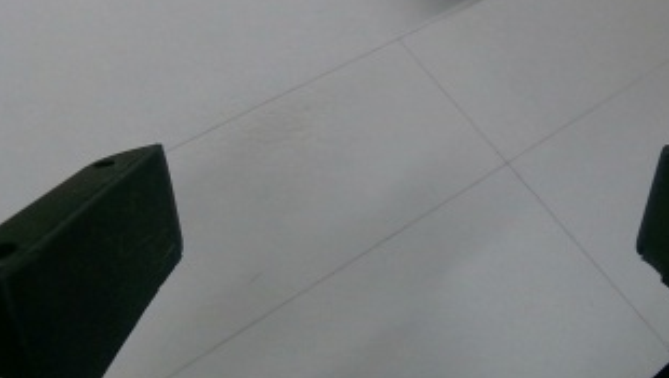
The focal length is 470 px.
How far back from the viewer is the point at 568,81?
24.1 cm

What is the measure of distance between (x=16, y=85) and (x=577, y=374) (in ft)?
0.97

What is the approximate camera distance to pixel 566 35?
0.26 m

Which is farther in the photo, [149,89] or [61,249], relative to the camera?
[149,89]

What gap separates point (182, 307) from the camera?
19.6cm

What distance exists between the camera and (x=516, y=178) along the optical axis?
0.22 metres

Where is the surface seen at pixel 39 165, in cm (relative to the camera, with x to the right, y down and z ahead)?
(-13.5, -1.1, 22.9)

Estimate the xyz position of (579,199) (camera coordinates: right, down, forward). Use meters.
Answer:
(0.115, 0.005, 0.211)

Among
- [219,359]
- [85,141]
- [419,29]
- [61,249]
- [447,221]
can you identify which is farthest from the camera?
[419,29]

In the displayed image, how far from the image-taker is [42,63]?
256 millimetres

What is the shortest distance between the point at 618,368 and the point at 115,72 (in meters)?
0.27

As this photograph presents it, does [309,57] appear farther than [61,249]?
Yes

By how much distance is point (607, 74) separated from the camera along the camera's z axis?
24.2cm

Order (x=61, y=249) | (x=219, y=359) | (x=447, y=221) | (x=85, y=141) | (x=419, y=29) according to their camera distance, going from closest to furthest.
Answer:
(x=61, y=249)
(x=219, y=359)
(x=447, y=221)
(x=85, y=141)
(x=419, y=29)

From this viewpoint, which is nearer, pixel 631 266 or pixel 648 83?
pixel 631 266

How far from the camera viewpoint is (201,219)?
0.702 feet

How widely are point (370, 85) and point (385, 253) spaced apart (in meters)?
0.09

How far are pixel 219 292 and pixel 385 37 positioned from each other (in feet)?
0.52

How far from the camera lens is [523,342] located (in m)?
0.18

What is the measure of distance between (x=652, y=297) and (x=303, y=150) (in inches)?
6.71

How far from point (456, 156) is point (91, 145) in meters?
0.17

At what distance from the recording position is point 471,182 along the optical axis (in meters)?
0.22

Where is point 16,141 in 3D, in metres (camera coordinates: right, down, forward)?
(-0.149, -0.022, 0.235)
